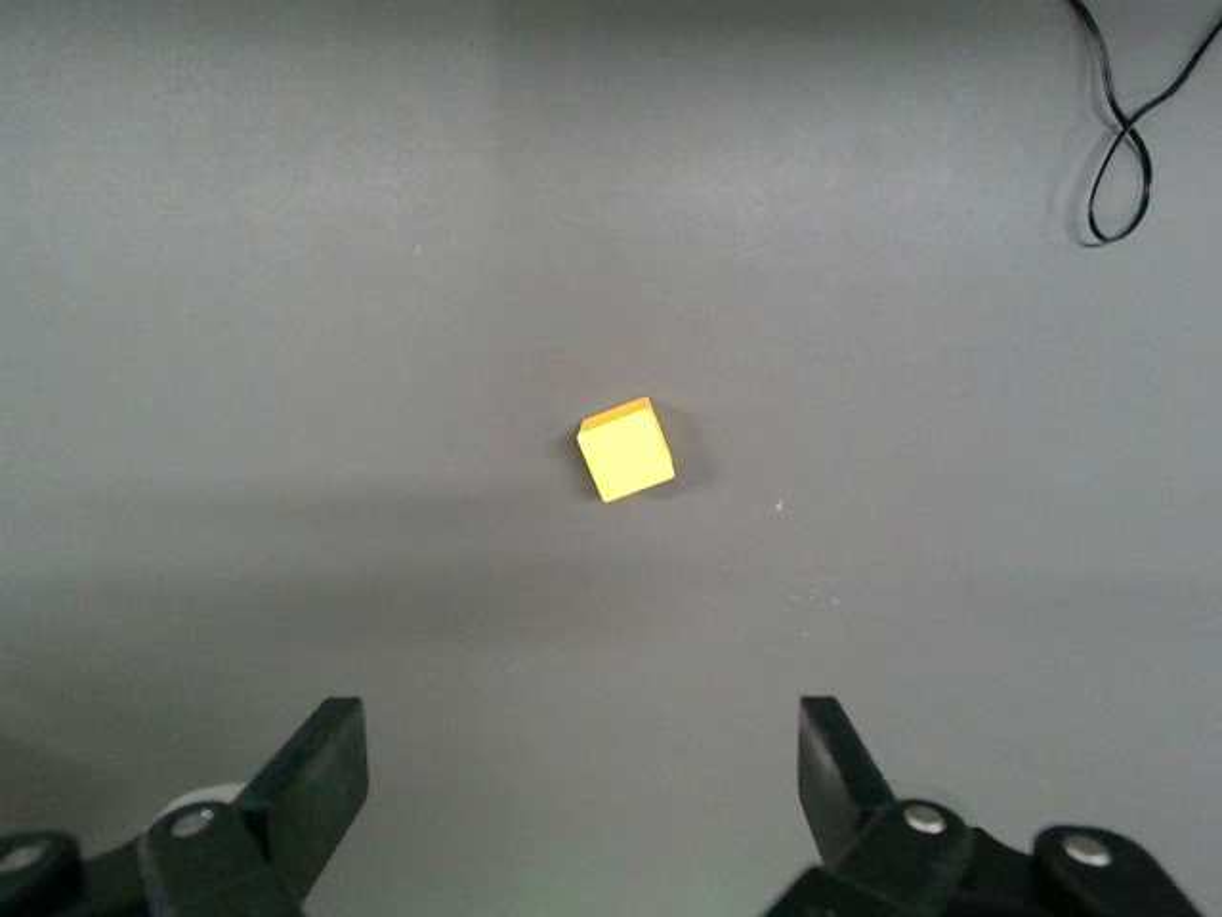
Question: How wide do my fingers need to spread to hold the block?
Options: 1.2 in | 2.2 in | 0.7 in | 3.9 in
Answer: 2.2 in

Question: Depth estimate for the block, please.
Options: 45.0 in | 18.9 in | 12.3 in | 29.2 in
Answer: 18.9 in

